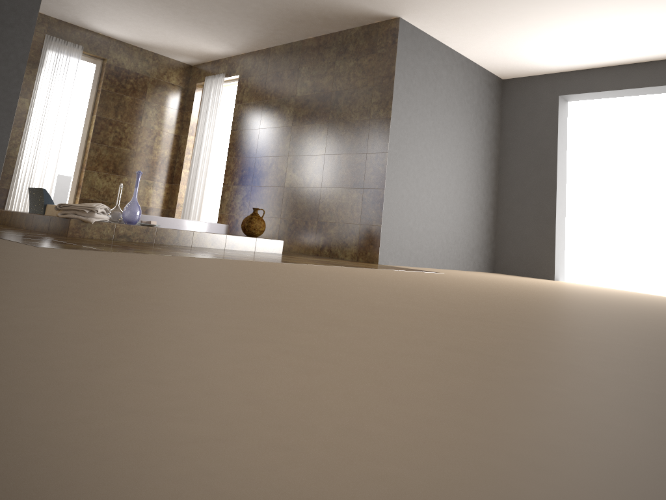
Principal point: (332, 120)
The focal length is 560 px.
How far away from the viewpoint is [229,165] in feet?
23.7

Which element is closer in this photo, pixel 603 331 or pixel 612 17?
pixel 603 331

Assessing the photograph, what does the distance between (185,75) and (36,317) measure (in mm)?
7713

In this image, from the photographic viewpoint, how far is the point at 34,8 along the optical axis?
3.20 m

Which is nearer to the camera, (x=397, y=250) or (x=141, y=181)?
(x=397, y=250)

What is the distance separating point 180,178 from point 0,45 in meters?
5.04

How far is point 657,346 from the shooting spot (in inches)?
53.5

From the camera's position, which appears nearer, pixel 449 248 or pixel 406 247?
pixel 406 247

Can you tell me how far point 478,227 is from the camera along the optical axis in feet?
22.1

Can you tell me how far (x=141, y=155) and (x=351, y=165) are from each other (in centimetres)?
340

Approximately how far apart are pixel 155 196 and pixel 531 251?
16.4ft

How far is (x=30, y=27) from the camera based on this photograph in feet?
10.4

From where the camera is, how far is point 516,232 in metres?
6.88

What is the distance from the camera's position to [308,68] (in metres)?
6.62

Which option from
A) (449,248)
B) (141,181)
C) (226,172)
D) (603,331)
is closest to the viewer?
(603,331)

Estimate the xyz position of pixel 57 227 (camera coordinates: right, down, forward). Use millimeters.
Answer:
(-1948, 756, 3976)

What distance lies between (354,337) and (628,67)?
21.2 feet

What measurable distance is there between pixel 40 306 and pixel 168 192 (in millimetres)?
7298

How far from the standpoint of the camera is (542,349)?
1096mm

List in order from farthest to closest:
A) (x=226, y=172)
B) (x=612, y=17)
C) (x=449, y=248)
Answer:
(x=226, y=172)
(x=449, y=248)
(x=612, y=17)

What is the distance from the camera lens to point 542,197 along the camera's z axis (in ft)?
22.2

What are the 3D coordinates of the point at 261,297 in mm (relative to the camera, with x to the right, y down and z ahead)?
(-187, 460, 1460)

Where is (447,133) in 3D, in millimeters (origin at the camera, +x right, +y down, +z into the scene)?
(1301, 142, 6371)
